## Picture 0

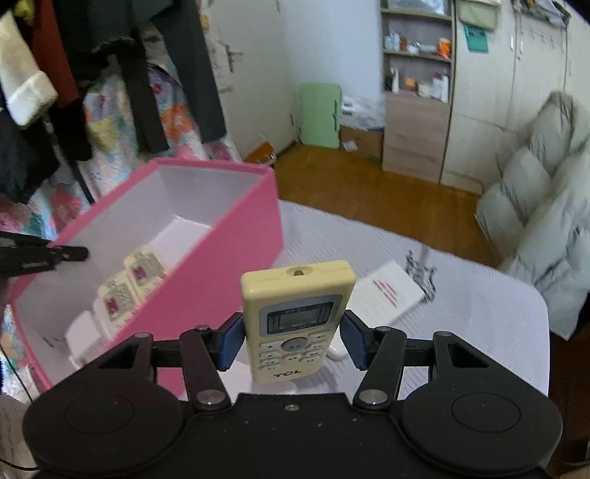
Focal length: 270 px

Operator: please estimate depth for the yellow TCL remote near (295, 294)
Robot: 106mm
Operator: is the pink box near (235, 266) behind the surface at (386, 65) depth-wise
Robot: No
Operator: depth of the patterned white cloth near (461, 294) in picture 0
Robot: 267mm
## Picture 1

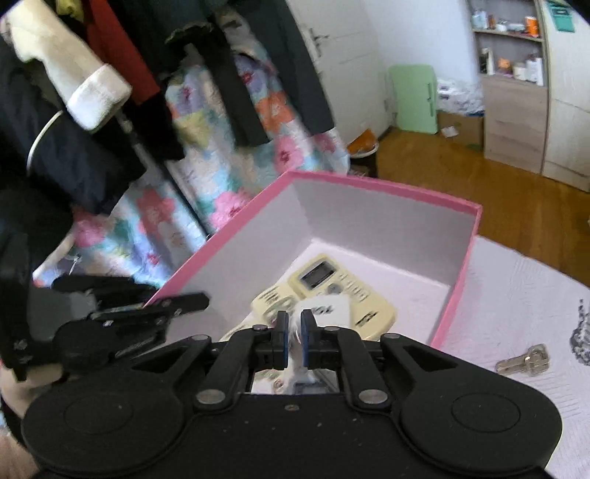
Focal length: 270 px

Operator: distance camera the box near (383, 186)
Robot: 226mm
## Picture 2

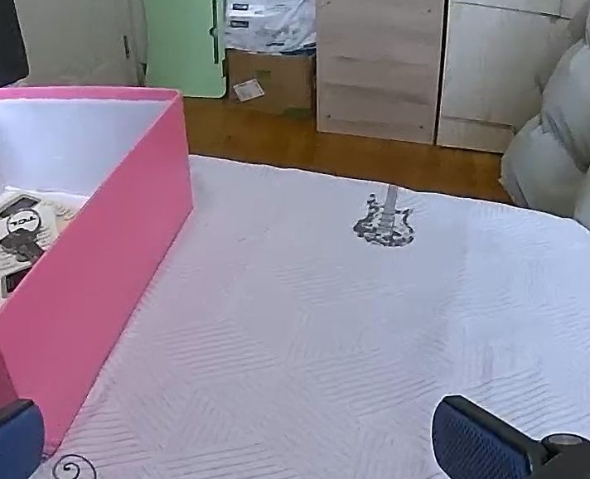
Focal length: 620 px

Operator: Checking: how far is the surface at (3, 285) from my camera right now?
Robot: 391mm
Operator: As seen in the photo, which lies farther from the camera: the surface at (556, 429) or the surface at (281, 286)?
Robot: The surface at (281, 286)
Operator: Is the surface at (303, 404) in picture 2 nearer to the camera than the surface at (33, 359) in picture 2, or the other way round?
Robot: The surface at (33, 359) in picture 2
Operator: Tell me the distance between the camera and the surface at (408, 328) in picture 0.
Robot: 249mm
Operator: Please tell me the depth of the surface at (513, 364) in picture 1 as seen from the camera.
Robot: 164mm
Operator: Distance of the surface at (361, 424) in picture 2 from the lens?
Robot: 349mm
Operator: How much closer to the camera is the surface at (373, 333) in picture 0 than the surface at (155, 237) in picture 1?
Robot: 648mm
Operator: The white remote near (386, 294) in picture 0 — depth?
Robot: 262mm
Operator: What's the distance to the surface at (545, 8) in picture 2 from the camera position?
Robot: 1852mm
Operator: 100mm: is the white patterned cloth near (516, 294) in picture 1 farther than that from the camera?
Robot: Yes
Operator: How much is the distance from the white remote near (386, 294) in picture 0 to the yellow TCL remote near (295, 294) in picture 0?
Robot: 183mm
